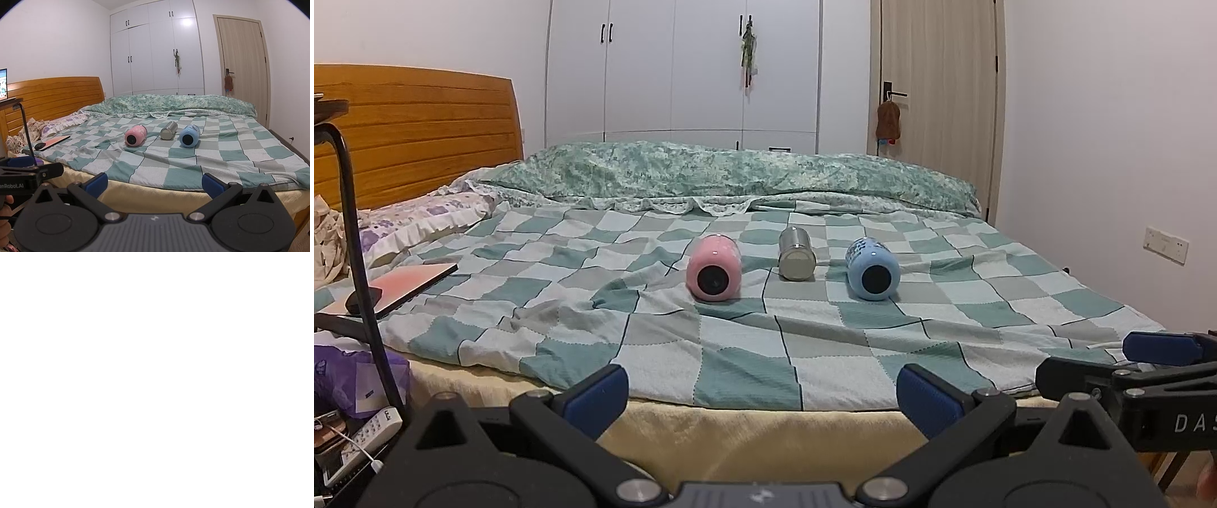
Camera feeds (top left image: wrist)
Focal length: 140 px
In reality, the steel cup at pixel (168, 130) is 2.4 inches wide.
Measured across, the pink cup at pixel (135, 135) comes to 3.2 inches.
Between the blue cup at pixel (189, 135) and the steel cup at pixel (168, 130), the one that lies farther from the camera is the steel cup.
